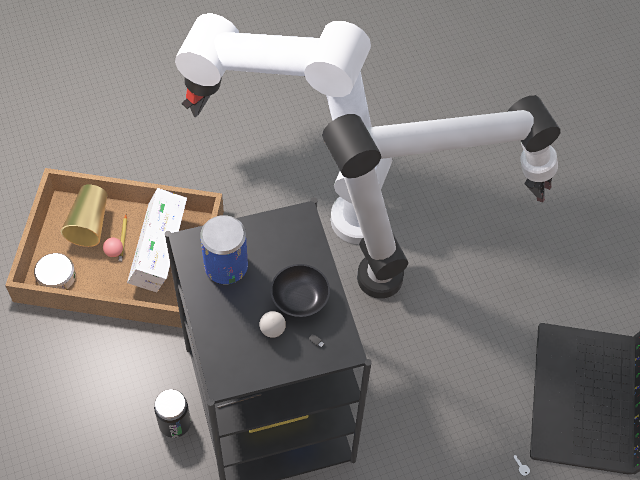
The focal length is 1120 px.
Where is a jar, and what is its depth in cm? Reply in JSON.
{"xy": [172, 413], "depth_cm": 216.7}
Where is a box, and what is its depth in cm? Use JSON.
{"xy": [153, 241], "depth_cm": 235.0}
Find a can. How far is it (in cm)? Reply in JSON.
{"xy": [55, 271], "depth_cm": 239.6}
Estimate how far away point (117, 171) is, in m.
2.57
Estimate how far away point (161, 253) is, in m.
2.35
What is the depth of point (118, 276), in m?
2.43
